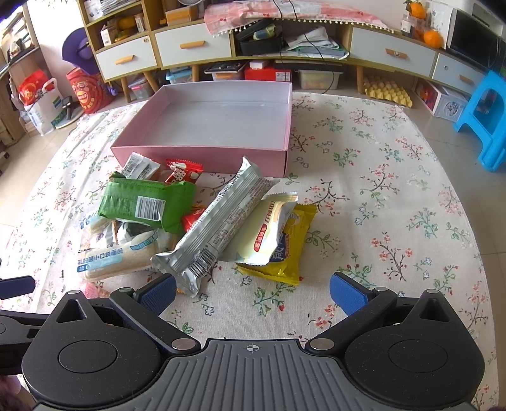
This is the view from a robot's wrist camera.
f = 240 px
If a reach ended at the pale yellow pack at (269, 231) instead of the green pack at (145, 202), which way must the arm go to fix it, left or right?
A. right
B. left
-> B
If the pale yellow pack at (269, 231) shifted slightly right in the frame, would the horizontal distance between the pale yellow pack at (269, 231) and the green pack at (145, 202) shrink?
A. no
B. yes
-> A
